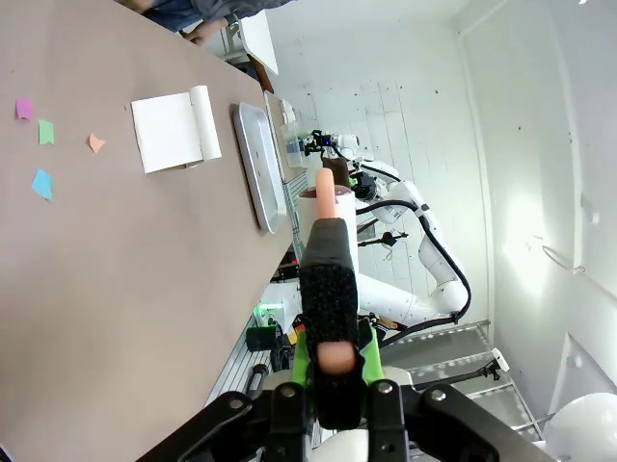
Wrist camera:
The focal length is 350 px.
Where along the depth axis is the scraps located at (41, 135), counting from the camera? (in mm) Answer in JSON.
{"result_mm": 252}

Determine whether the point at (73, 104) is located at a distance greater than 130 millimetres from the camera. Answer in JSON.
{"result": true}

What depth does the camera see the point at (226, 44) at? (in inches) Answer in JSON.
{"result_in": 50.5}

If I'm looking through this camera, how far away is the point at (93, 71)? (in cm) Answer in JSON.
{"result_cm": 33.1}

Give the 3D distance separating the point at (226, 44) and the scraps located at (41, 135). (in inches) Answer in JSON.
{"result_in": 49.2}

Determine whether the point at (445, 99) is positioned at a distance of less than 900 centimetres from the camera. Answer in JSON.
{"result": true}

